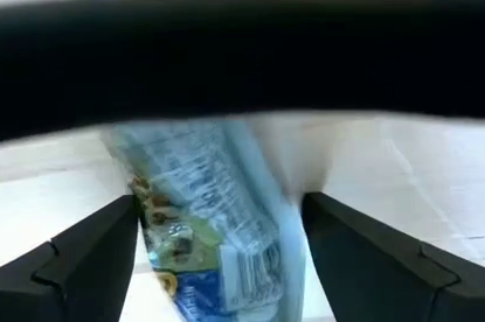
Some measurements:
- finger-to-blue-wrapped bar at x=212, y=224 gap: 0.3 in
